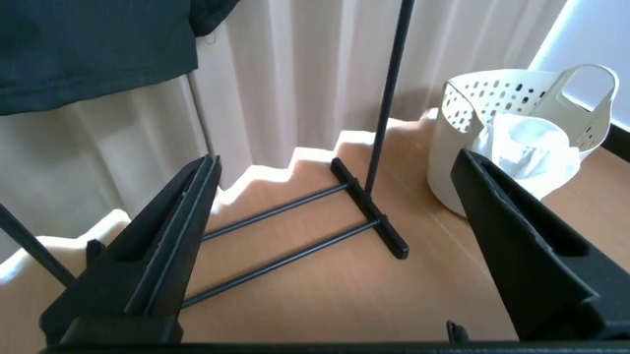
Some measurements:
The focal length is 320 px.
| the spot at (595, 162) camera distance | 118.2 centimetres |
| the spot at (542, 21) z-depth | 121.4 centimetres |
| the spot at (322, 179) z-depth | 108.8 centimetres |
| closer to camera (the spot at (471, 325) vs the spot at (410, 53)) | The spot at (471, 325) |
